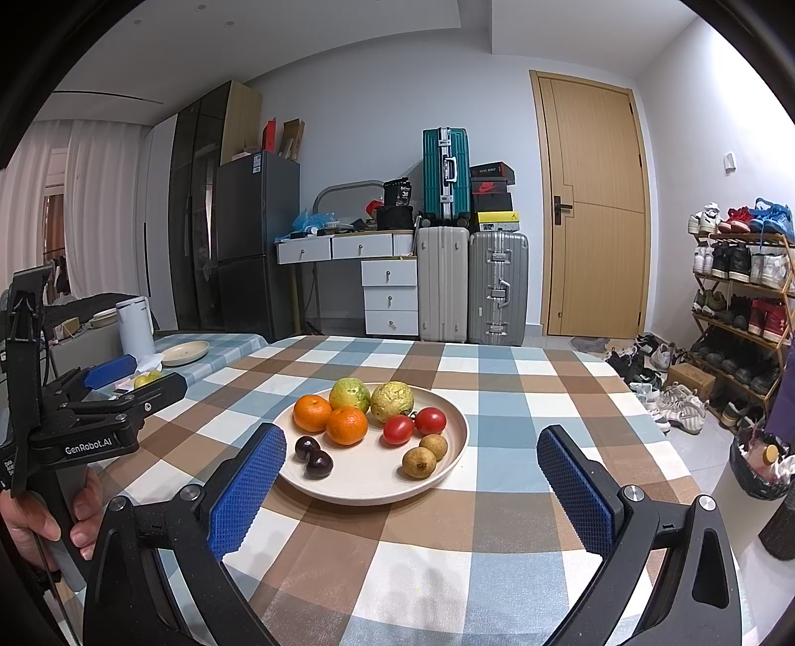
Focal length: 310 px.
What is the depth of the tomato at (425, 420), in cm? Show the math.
Physical size ≈ 3.3 cm
Opposite edges: (414, 422), (446, 419)
Size in pixels = √((446 − 414)² + (422 − 419)²) = 32 px
Distance from the camera = focal length × physical size ÷ size in pixels = 310 × 3.3 ÷ 32 = 32.0 cm
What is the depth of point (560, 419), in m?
0.338
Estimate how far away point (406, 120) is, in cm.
202.5
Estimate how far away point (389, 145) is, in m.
2.120
